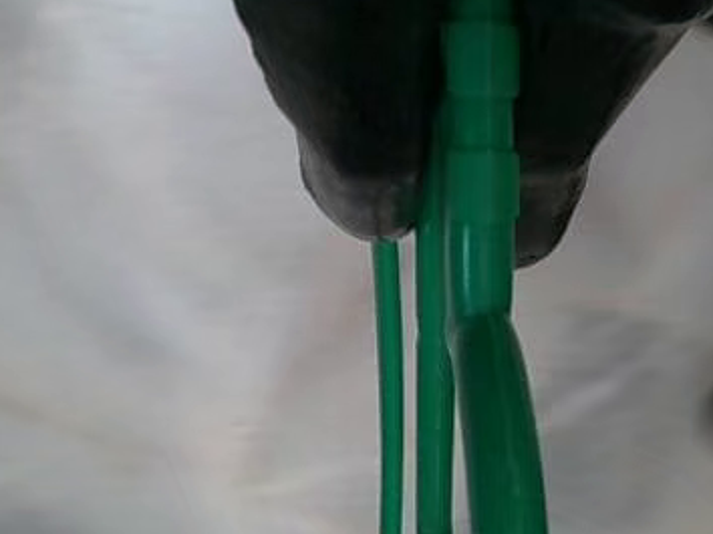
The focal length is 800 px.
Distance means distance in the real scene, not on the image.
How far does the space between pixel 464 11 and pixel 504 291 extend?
0.072ft

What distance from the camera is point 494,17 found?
0.06m

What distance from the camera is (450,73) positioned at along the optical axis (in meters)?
0.06

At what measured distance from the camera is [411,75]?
0.07 m

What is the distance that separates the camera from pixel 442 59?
0.06 metres

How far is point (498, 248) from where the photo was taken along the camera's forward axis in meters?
0.06

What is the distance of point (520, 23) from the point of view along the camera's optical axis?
62 mm

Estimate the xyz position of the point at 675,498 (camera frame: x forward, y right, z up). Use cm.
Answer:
(66.2, 27.5, -20.0)

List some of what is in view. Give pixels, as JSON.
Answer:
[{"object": "green hanger", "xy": [484, 464]}]

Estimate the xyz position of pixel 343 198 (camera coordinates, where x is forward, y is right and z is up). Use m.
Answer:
(0.079, -0.001, 0.007)

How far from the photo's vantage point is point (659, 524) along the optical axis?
2.179ft

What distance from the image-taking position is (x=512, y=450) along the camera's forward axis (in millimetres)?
57
